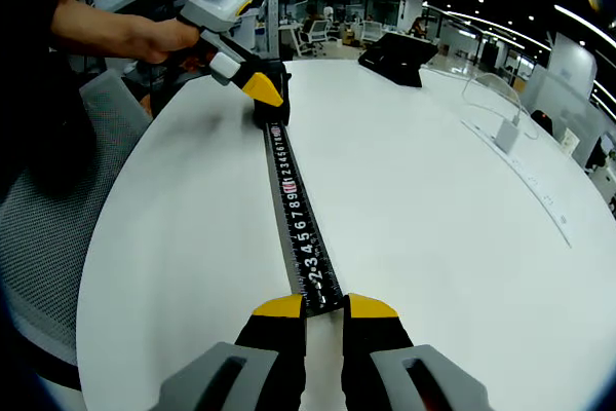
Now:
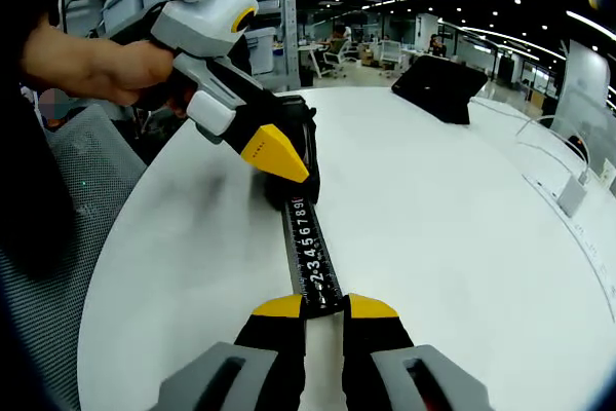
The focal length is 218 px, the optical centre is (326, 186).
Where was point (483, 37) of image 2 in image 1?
[468, 22]
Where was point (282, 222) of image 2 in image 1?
[264, 135]
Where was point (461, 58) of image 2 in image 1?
[444, 41]
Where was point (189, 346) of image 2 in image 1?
[193, 207]
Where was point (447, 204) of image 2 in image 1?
[383, 129]
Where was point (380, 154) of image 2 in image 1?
[337, 101]
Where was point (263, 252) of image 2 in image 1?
[250, 150]
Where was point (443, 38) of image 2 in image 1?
[426, 21]
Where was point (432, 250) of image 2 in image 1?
[367, 150]
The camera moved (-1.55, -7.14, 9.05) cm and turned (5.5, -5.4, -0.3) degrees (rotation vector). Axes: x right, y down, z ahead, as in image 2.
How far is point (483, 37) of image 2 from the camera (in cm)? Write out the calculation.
Same point in image 1: (468, 22)
Lens distortion: too large to triangulate
Depth by eye ≈ 360.9 cm
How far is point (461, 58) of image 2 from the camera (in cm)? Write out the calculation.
Same point in image 1: (444, 41)
Lens distortion: too large to triangulate
Depth by eye ≈ 416.5 cm
